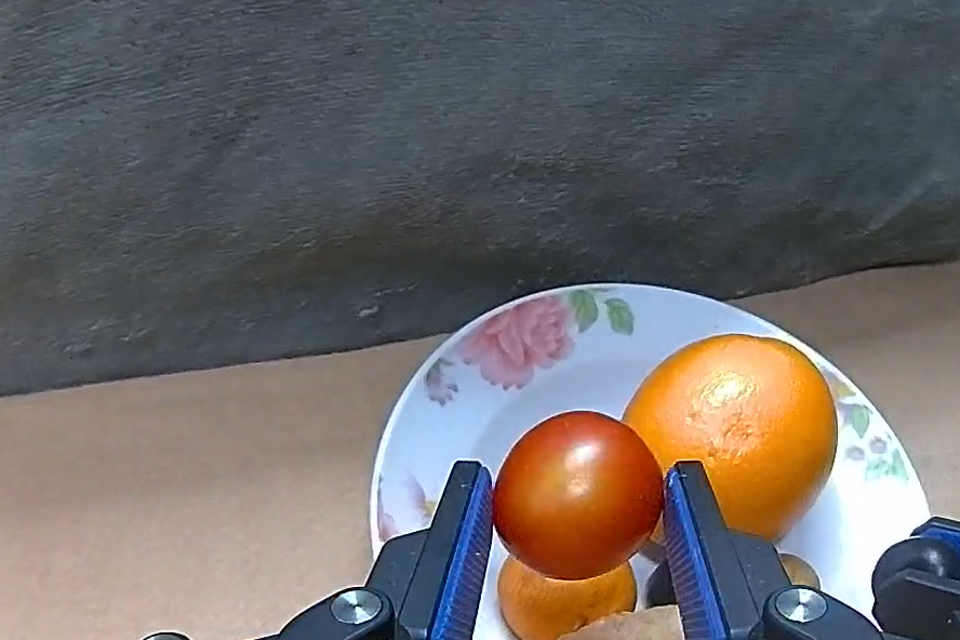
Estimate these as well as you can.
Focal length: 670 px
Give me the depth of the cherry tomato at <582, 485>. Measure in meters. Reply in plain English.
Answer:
Relative to the camera, the cherry tomato at <582, 485> sits at a depth of 0.114 m.
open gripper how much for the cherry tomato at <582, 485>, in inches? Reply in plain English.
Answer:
The width of the cherry tomato at <582, 485> is 1.2 in.
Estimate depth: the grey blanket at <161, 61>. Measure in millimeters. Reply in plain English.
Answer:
From the lens, the grey blanket at <161, 61> is about 134 mm away.
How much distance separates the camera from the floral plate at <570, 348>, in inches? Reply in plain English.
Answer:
The floral plate at <570, 348> lies at roughly 9.2 in from the camera.
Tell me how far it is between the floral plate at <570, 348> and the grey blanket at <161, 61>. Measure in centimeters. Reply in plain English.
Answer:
The direct distance between the floral plate at <570, 348> and the grey blanket at <161, 61> works out to 16.2 cm.
